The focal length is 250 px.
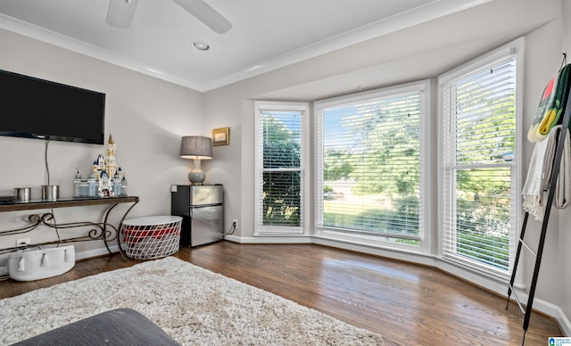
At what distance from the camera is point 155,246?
2828 millimetres

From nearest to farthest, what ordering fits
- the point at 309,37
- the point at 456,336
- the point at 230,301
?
the point at 456,336, the point at 230,301, the point at 309,37

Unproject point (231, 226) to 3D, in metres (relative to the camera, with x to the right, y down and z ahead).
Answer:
(-0.80, 0.79, 3.65)

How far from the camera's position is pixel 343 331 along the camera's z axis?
1.49m

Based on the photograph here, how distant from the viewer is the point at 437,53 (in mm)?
2199

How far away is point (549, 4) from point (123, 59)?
412 cm

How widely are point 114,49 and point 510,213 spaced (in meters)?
4.34

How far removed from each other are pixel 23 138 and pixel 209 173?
6.79ft

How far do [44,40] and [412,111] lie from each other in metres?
4.01

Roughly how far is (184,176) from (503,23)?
395 centimetres

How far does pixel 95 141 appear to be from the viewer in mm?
2854

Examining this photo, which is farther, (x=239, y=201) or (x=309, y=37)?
(x=239, y=201)

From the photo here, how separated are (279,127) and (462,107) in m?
2.17

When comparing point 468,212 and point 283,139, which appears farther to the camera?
point 283,139

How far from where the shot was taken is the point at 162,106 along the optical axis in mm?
3523

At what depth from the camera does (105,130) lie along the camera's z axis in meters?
2.96

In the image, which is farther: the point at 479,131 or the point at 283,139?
the point at 283,139

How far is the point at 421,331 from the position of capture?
5.01 feet

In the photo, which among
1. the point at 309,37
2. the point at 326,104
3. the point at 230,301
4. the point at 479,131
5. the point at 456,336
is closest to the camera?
the point at 456,336

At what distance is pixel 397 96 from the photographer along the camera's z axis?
9.50ft

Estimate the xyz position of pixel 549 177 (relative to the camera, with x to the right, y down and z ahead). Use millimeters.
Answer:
(1601, 30, 1489)

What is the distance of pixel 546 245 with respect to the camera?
5.80ft

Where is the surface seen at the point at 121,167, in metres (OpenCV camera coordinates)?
(-2.06, -0.07, 3.09)
